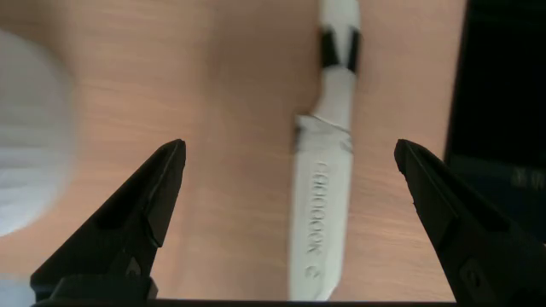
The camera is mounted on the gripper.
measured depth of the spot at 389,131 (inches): 10
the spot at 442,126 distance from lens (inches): 10
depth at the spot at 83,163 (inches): 10
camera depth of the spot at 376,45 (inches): 10
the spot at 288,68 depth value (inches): 10
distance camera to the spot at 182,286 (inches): 9
